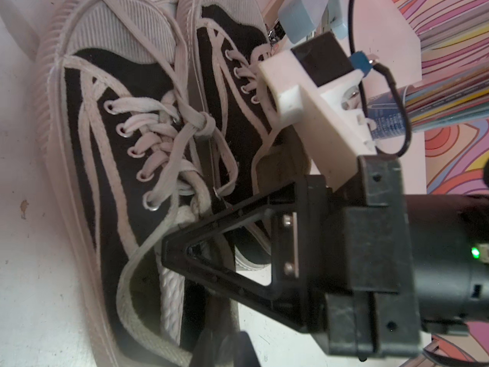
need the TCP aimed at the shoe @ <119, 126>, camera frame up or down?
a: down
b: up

b

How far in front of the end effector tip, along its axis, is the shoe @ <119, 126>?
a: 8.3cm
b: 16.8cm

a

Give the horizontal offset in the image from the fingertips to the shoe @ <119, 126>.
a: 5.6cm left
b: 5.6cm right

a

